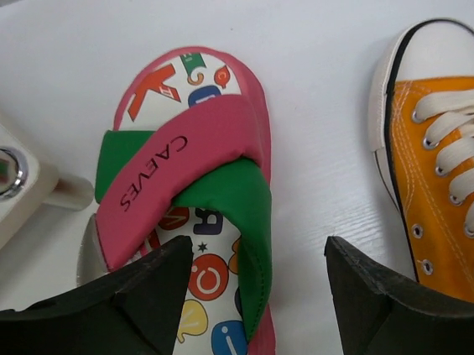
Question: Keeping the orange sneaker visible while masking the flip-flop, from which side of the image should a card slide in: left or right?
Answer: left

Question: Is the x-value of the flip-flop larger than that of the orange sneaker in the image?
Answer: no

